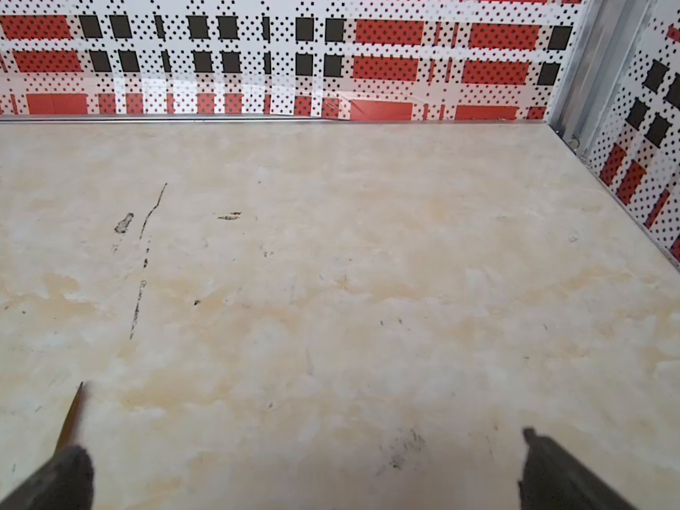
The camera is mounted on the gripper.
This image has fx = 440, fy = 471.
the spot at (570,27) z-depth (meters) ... 0.455
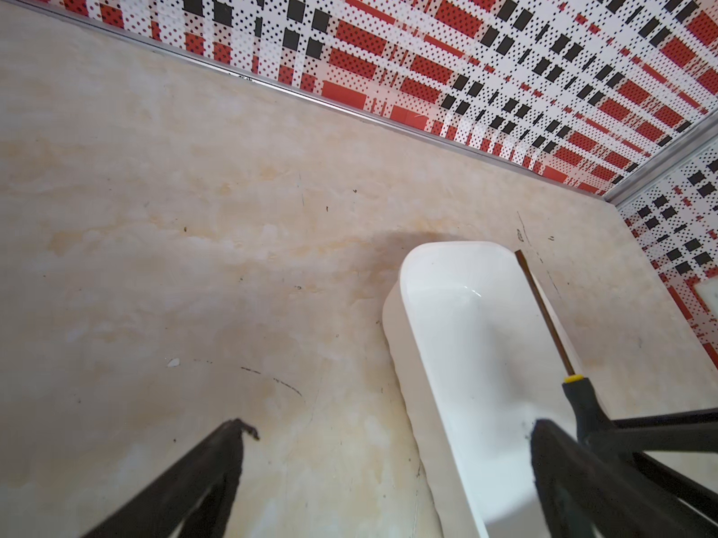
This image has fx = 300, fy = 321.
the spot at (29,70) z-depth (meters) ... 0.279
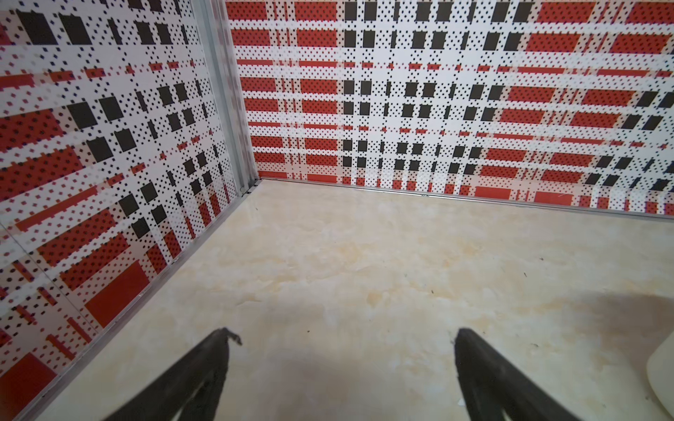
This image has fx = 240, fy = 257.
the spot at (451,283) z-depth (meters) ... 0.283
